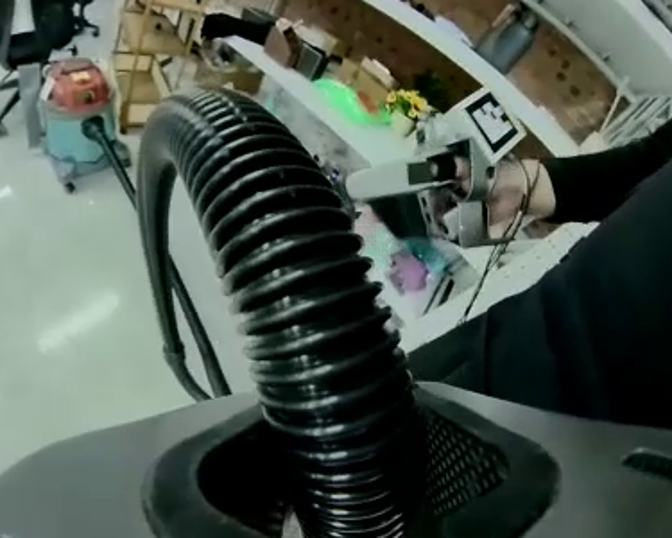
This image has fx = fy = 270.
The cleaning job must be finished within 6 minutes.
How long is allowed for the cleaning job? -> The cleaning job must be finished within 6 minutes.
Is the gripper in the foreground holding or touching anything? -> Yes, a thick black ribbed hose is at the gripper, rising out of its opening.
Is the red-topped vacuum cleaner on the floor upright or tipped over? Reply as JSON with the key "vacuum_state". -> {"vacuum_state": "upright"}
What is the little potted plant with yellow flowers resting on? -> A white shelf or counter
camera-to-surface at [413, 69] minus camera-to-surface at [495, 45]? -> approximately 60.5 cm
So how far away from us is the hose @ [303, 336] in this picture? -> approximately 6.3 cm
